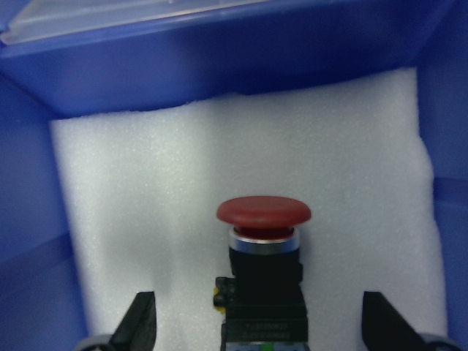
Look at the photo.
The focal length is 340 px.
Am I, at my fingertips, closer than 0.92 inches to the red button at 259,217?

no

